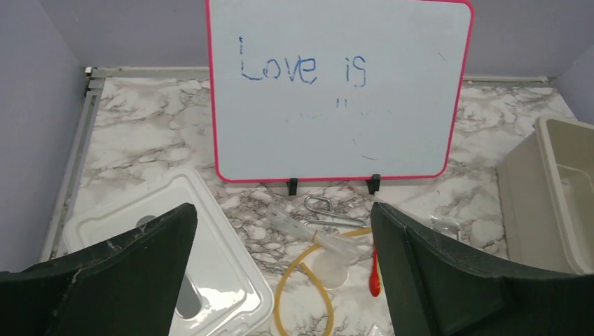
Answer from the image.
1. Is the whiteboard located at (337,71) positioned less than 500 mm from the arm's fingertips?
yes
